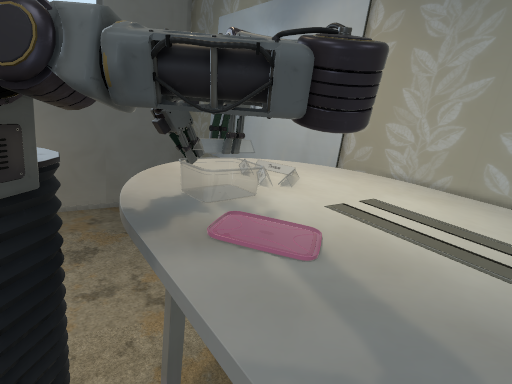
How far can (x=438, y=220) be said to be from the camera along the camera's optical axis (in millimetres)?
823

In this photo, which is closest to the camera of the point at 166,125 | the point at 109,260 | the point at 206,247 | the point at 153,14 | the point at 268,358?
the point at 268,358

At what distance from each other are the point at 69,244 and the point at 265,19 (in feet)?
7.270

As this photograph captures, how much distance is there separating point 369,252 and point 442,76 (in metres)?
1.089

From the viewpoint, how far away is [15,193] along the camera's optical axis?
1.433 ft

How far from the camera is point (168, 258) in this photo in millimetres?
439

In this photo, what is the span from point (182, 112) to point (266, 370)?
586mm

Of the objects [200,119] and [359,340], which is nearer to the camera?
[359,340]

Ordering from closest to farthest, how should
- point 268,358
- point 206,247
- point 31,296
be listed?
point 268,358, point 206,247, point 31,296

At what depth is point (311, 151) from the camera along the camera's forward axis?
1.813 m

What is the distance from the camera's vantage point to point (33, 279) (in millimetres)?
517

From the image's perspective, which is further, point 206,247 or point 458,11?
point 458,11

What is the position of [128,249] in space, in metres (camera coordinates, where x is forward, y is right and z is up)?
(2.245, -0.991, -0.447)

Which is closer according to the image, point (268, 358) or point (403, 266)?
point (268, 358)

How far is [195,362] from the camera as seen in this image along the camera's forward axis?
4.406 ft

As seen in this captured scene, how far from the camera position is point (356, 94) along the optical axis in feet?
1.027

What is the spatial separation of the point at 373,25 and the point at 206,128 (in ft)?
5.877

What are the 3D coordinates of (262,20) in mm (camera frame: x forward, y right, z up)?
(2090, 47, 1241)

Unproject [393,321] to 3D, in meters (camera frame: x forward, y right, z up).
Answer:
(0.363, 0.173, -0.163)

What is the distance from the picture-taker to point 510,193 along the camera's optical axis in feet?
3.579

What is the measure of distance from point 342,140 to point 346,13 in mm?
675

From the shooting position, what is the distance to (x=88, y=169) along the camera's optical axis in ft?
9.177

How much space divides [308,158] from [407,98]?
2.134 ft
